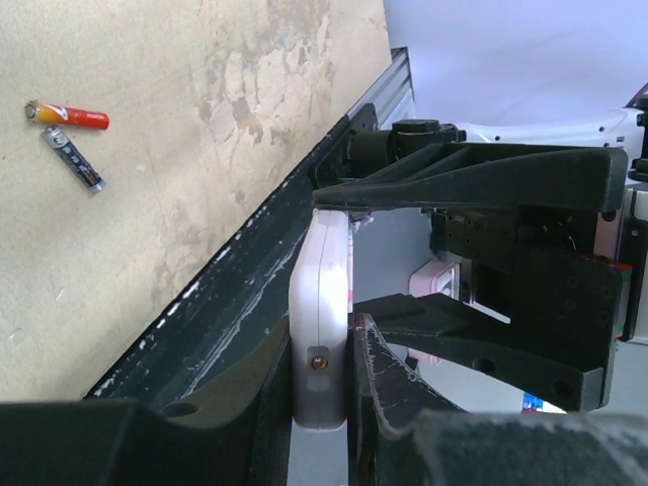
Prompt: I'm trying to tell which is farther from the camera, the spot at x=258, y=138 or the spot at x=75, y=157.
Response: The spot at x=258, y=138

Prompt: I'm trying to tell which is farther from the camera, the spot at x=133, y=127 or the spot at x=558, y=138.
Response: The spot at x=558, y=138

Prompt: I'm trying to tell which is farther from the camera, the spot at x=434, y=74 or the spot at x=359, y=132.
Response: The spot at x=434, y=74

